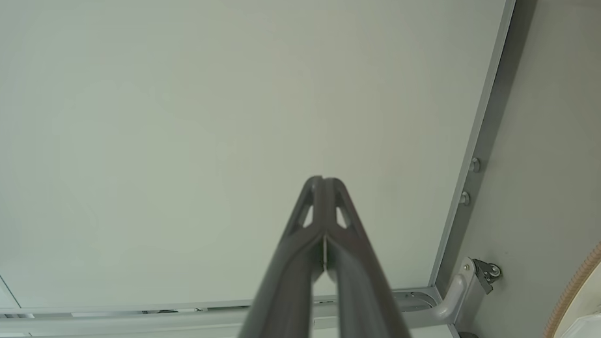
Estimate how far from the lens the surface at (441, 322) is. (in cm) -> Somewhere near 80.0 cm.
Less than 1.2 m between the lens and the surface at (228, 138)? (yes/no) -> Yes.
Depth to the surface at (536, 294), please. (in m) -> 0.611 m or so.
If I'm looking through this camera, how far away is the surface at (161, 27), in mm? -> Roughly 568 mm.
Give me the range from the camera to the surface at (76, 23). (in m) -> The depth is 0.551 m.
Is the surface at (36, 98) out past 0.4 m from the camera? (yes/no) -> Yes.
